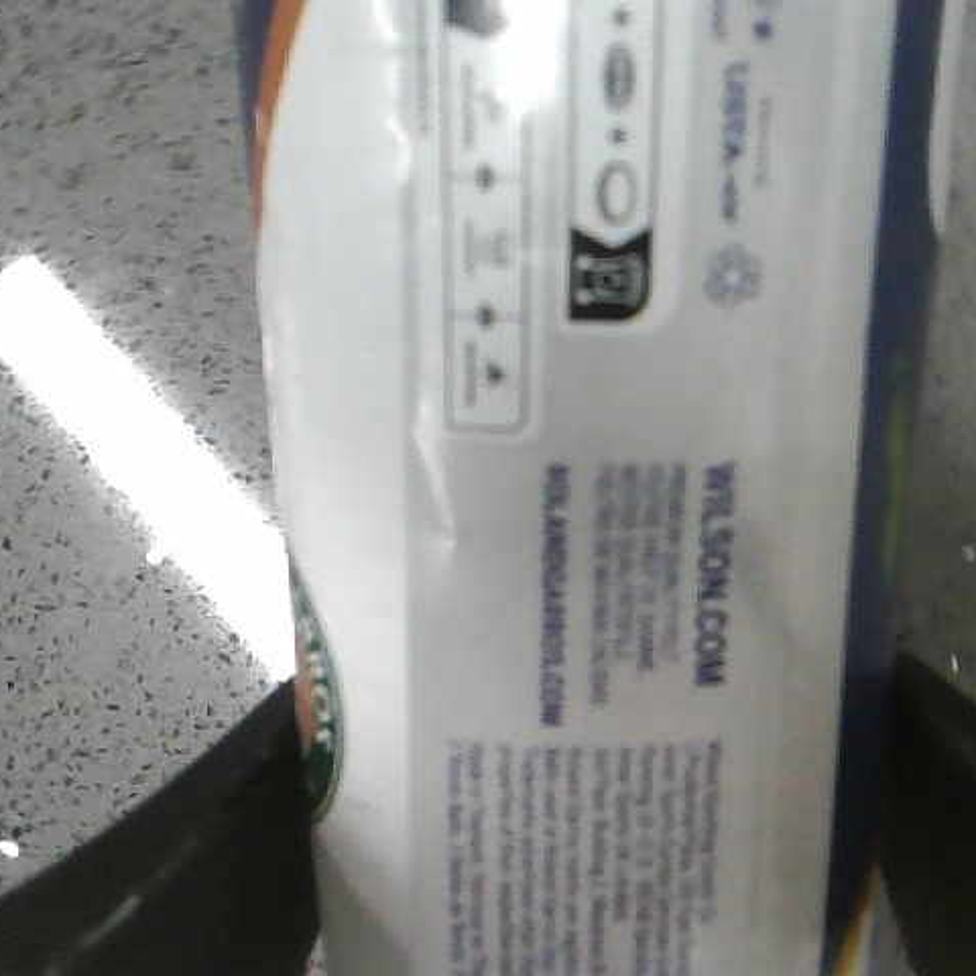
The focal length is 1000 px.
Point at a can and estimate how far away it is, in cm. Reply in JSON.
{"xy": [588, 407], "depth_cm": 7.2}
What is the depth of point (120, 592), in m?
0.232
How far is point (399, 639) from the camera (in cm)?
7.6
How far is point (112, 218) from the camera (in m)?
0.232
